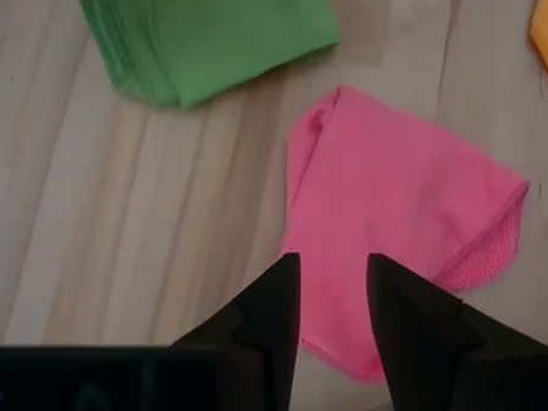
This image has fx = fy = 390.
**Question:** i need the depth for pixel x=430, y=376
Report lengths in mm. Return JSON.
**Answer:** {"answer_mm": 66}

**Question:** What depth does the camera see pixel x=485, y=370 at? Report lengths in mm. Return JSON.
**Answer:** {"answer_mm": 50}

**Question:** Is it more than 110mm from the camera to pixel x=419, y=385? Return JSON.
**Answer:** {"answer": false}

